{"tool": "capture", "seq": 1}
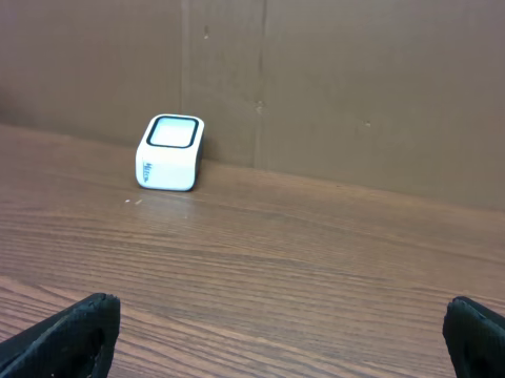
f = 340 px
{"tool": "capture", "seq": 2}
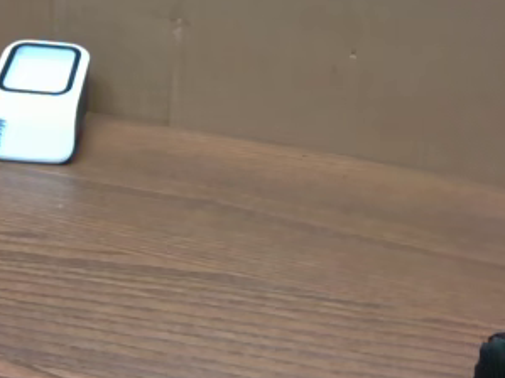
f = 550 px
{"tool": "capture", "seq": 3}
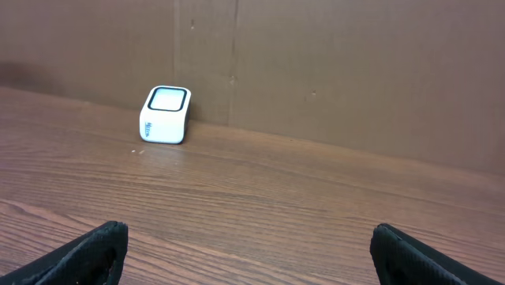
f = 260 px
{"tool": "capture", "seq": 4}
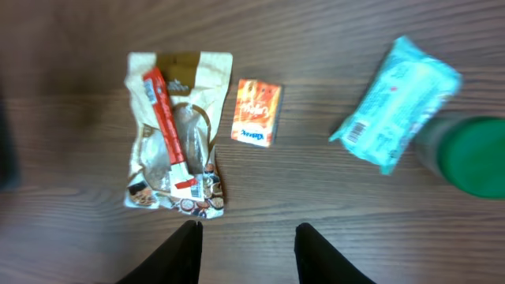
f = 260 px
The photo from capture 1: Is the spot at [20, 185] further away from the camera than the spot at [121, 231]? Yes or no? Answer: yes
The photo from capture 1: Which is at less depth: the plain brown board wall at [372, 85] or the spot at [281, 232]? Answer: the spot at [281, 232]
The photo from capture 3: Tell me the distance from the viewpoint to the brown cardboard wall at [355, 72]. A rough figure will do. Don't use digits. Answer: five hundred fifty-two millimetres
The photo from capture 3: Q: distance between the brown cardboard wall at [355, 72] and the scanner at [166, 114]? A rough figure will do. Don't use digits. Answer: four hundred nine millimetres
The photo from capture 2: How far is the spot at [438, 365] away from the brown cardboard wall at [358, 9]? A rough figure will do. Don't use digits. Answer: three hundred sixty millimetres
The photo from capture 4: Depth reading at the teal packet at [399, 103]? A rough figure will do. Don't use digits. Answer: two hundred sixty-six millimetres
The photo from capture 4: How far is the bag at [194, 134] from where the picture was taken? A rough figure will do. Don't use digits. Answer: three hundred forty-two millimetres
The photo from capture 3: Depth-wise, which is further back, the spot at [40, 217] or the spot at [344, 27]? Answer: the spot at [344, 27]
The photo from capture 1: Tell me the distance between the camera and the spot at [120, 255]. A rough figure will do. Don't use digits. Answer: four hundred two millimetres
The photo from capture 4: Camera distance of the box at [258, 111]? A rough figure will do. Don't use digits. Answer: three hundred eight millimetres
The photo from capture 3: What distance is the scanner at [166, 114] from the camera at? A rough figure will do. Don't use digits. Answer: five hundred eighteen millimetres
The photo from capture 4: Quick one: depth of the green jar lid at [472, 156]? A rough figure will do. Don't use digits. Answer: two hundred three millimetres
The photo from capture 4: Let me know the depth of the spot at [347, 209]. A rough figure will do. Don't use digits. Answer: three hundred twenty-five millimetres
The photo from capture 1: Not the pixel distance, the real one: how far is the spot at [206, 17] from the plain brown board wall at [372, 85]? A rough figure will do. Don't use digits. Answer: three hundred millimetres
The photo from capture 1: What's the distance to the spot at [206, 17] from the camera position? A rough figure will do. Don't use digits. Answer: five hundred seventy-seven millimetres
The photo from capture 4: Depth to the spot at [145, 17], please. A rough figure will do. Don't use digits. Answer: three hundred fifty-two millimetres
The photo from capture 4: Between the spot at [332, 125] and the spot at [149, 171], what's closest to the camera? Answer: the spot at [332, 125]
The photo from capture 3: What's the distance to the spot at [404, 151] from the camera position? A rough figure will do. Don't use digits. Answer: five hundred ninety-seven millimetres
